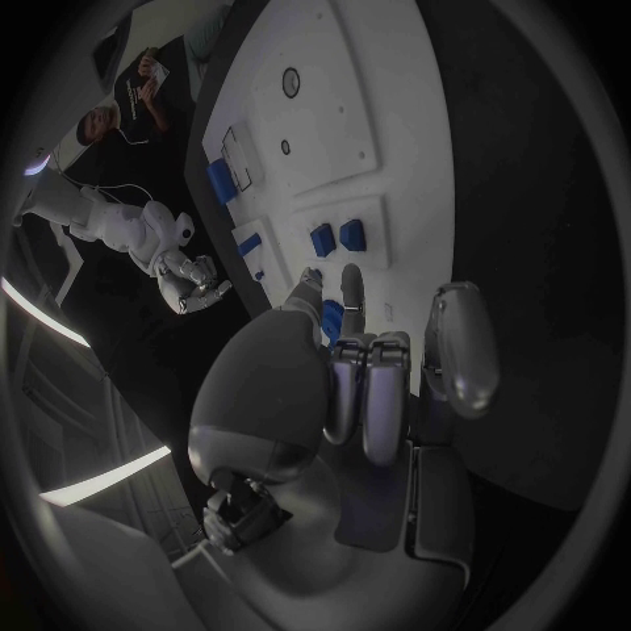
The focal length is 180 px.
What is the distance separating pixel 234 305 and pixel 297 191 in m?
0.703

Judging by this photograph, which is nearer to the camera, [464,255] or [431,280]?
[464,255]

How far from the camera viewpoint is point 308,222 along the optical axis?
18.4cm

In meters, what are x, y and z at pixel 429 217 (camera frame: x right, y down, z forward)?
(0.080, -0.056, 0.104)

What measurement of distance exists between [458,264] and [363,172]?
0.093 metres

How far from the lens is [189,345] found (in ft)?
2.221

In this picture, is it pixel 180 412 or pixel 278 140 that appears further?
pixel 180 412

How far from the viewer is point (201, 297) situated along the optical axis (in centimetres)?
28.6

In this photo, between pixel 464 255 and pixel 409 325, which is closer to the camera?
pixel 464 255

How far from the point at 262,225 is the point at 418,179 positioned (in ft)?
0.712

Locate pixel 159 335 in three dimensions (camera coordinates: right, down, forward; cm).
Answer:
(-70.5, 7.0, 61.9)

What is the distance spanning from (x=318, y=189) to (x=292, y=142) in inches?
1.79

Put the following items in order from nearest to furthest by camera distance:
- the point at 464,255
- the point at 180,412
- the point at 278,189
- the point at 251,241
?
the point at 464,255 → the point at 278,189 → the point at 251,241 → the point at 180,412

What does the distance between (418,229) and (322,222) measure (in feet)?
0.303

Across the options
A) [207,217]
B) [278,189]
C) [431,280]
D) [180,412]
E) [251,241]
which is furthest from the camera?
[180,412]

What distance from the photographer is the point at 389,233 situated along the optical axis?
13.4 centimetres

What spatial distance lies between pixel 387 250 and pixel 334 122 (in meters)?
0.091

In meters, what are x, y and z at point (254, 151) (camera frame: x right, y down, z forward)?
(-0.078, -0.167, 0.181)

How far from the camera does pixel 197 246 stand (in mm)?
593

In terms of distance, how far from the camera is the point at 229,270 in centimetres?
62.3

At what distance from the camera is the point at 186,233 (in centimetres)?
30.2

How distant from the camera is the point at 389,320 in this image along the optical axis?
188 mm

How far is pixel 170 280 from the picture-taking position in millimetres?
271
